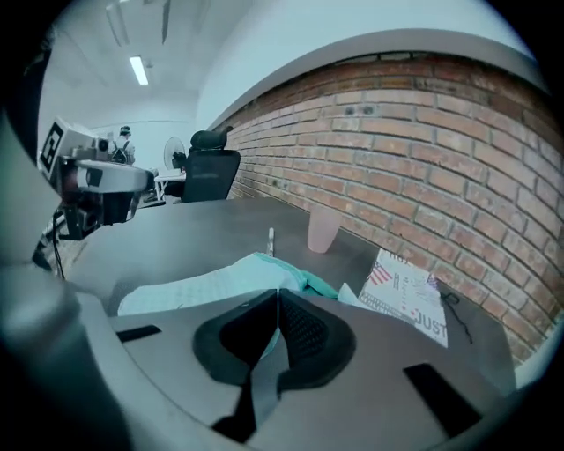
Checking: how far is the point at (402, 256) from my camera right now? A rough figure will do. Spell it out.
thirty-four centimetres

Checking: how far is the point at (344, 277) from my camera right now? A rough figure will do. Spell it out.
twenty-six centimetres

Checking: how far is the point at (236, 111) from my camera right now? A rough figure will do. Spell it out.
ninety-nine centimetres

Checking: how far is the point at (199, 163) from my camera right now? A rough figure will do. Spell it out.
eighty centimetres

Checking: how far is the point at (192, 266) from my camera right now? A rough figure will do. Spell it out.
twenty-three centimetres

